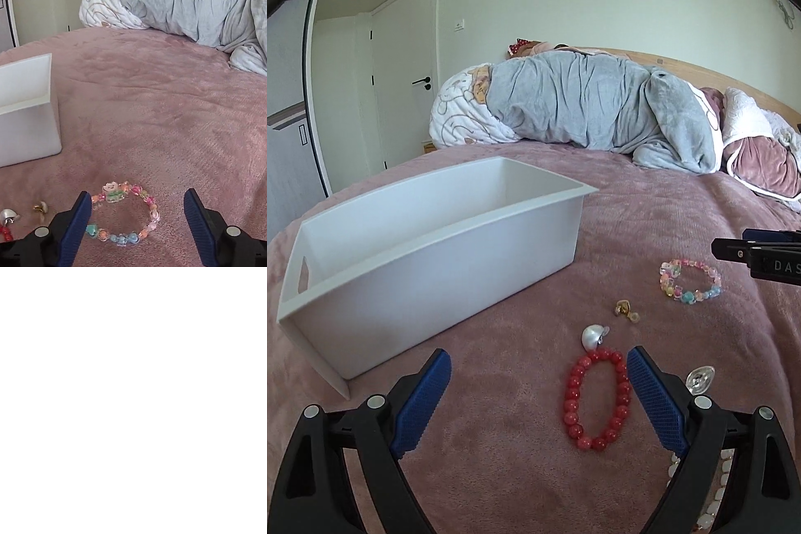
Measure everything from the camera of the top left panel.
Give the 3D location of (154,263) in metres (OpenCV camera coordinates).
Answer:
(0.017, 0.109, 0.136)

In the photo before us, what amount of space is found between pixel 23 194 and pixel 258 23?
2.219 ft

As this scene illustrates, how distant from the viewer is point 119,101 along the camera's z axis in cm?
35.0

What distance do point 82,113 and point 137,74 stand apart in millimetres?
191

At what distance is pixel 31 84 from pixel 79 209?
0.321 meters

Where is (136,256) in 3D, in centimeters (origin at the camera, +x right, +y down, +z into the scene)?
(0.2, 10.4, 14.2)

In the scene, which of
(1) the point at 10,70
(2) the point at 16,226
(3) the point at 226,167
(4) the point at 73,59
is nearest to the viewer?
(2) the point at 16,226

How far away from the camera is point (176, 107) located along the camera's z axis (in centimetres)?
32.4

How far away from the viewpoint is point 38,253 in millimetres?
58

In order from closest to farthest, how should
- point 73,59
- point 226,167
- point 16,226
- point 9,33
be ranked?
point 16,226 < point 226,167 < point 73,59 < point 9,33

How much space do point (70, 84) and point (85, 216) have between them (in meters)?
0.377

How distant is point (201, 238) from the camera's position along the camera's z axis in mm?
74

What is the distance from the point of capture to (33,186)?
0.210 m

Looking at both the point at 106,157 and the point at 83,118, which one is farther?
the point at 83,118

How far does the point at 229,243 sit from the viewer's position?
6.1 cm

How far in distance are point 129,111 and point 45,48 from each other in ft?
1.587

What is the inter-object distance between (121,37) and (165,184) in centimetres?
66.5

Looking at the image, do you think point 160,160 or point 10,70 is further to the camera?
point 10,70

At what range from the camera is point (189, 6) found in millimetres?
619

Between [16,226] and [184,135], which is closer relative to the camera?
[16,226]

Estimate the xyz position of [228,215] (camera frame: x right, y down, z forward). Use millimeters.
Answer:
(97, 83, 169)

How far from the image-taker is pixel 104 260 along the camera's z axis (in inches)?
5.47

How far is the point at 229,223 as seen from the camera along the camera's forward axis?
0.534ft
